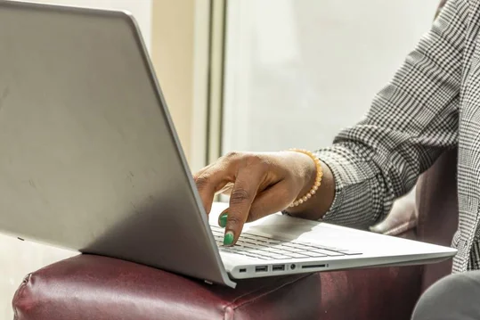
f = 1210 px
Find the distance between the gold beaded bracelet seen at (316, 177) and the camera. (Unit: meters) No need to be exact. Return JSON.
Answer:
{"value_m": 1.49}
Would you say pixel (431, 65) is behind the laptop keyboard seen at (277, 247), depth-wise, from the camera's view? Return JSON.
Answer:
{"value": true}
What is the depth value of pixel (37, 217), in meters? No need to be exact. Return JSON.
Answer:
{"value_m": 1.25}
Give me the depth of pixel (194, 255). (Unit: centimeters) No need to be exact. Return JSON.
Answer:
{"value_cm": 113}
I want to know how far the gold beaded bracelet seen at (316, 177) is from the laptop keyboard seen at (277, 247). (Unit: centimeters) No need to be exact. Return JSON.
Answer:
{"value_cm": 26}
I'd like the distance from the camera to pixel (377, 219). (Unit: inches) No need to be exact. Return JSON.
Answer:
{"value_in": 64}
